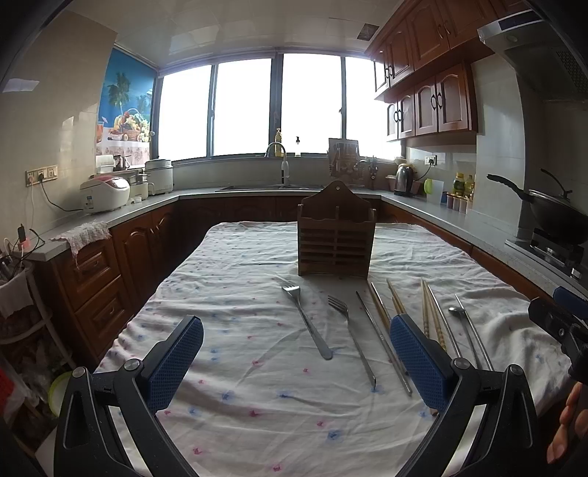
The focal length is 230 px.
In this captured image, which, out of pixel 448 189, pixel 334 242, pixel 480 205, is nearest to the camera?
pixel 334 242

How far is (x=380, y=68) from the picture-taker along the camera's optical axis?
4.960ft

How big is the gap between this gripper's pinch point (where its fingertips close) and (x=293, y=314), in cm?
25.1

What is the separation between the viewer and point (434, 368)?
65 millimetres

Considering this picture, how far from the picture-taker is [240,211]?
161.9 centimetres

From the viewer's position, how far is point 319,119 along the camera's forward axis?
1.773 metres

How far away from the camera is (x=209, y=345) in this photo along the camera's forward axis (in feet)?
0.949

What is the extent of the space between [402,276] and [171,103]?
2.352 metres

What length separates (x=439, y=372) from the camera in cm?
6.1

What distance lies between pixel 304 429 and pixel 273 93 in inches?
83.94

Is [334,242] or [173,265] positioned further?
[173,265]

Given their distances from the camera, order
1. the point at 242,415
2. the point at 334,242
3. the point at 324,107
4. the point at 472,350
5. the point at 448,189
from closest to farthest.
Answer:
the point at 242,415
the point at 472,350
the point at 334,242
the point at 448,189
the point at 324,107

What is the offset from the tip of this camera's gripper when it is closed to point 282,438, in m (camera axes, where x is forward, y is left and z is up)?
(0.036, 0.014, -0.147)

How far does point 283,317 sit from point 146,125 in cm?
230.0

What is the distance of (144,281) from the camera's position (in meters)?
1.173

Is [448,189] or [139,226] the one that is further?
[448,189]

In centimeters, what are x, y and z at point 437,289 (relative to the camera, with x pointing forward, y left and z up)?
(44.3, -31.8, -8.6)

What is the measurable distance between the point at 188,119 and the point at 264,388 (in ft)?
7.265

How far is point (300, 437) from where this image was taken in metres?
0.169

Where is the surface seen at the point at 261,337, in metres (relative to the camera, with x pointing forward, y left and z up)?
(0.315, 0.052, -0.125)

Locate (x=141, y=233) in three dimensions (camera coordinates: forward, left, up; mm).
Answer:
(1135, 930, 108)

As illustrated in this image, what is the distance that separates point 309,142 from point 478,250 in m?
1.683

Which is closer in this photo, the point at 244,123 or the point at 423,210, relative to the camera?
the point at 423,210

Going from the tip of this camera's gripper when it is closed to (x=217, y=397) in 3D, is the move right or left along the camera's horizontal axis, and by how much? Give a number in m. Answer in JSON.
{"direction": "left", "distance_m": 0.089}

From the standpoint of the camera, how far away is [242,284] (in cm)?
45.8

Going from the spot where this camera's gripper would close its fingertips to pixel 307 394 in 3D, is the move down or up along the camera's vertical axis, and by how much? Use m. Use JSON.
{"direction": "down", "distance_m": 0.126}

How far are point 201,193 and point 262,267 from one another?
1.320 metres
